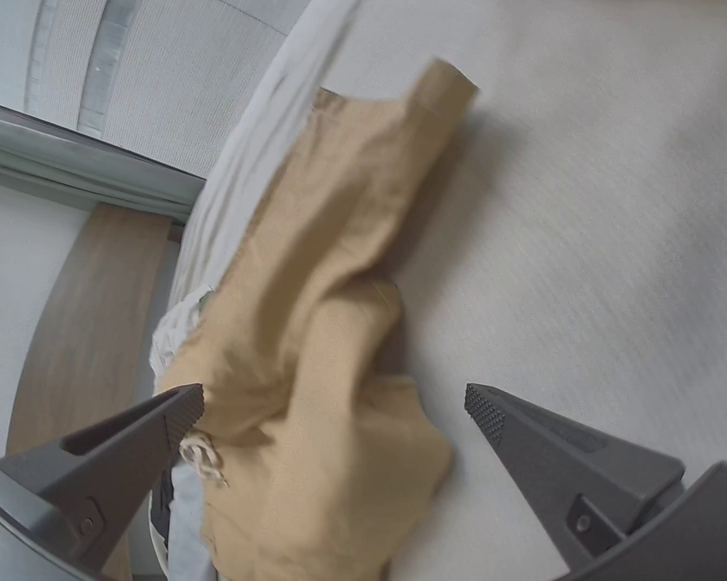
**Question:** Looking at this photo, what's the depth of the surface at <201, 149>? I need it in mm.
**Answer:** 1027 mm

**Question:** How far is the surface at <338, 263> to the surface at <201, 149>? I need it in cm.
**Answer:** 130.8 cm

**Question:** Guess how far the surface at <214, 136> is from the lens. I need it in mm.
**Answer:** 1002 mm

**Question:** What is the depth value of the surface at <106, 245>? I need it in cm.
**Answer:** 88.3 cm

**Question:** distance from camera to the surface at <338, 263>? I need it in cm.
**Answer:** 11.8 cm

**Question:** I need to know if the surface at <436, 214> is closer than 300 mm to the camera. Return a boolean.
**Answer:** true

